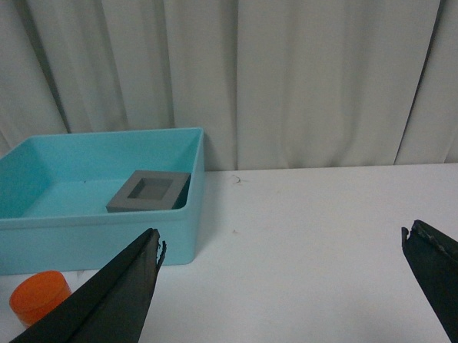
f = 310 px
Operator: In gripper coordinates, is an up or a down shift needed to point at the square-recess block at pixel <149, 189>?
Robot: Down.
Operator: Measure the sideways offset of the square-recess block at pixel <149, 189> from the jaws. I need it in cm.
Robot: Left 15.2 cm.
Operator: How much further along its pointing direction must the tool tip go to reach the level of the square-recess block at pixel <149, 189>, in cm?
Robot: About 29.4 cm.
